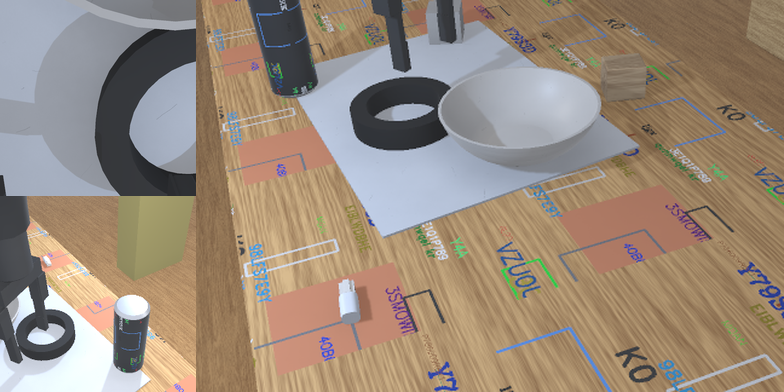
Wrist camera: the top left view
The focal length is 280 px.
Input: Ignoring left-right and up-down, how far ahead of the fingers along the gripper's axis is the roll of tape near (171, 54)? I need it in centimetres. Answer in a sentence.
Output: The approach depth from the fingertips to the roll of tape near (171, 54) is about 2.5 cm.
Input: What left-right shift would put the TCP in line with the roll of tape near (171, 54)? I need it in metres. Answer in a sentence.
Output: The arm's lateral step to align the jaws with the roll of tape near (171, 54) is 0.037 m right.
